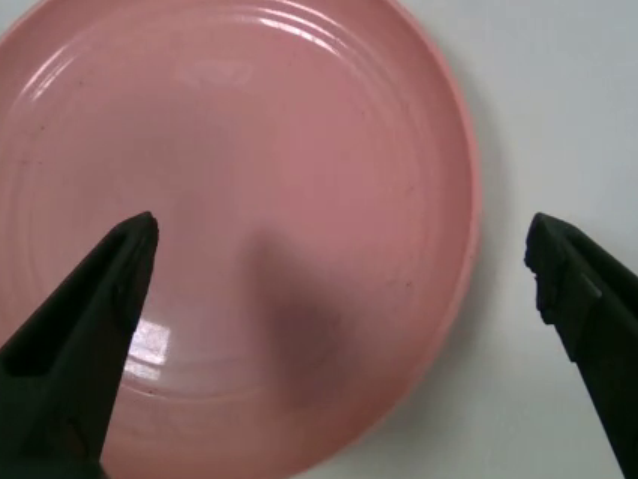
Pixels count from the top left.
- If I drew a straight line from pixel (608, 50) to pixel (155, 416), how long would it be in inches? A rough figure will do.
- Approximately 7 inches.
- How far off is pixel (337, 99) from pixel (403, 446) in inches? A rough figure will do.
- They're about 4 inches apart.
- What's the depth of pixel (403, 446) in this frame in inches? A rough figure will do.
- 6 inches or so.
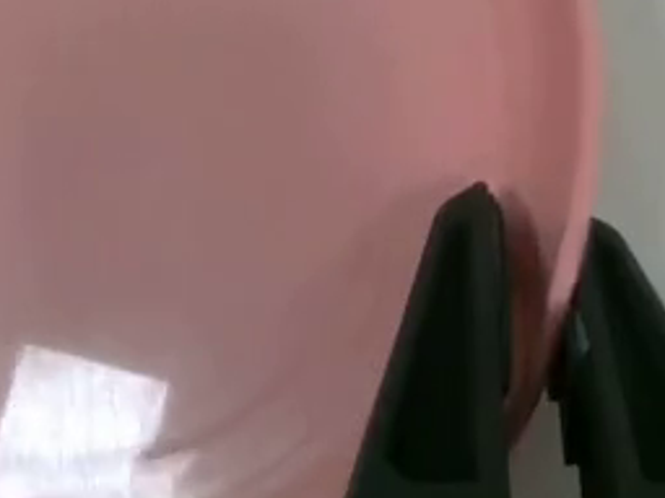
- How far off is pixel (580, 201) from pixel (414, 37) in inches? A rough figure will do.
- They're about 2 inches apart.
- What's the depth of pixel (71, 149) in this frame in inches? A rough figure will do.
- 7 inches or so.
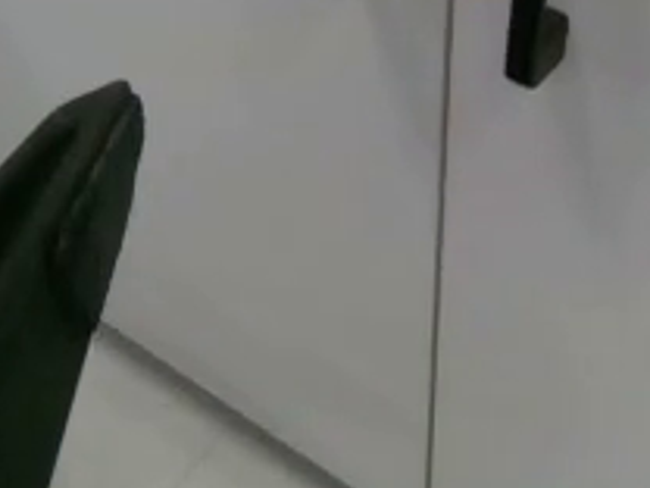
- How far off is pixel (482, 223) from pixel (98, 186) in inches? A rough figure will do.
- They're about 13 inches apart.
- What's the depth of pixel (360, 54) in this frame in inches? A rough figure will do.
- 16 inches or so.
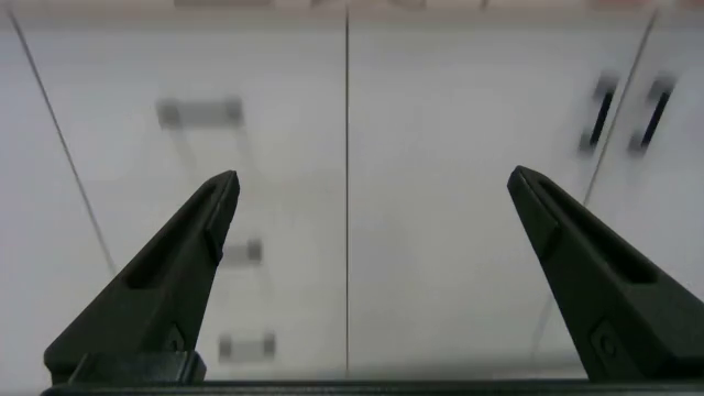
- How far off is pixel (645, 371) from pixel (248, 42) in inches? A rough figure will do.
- They're about 18 inches apart.
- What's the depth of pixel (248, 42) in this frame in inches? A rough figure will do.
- 17 inches or so.
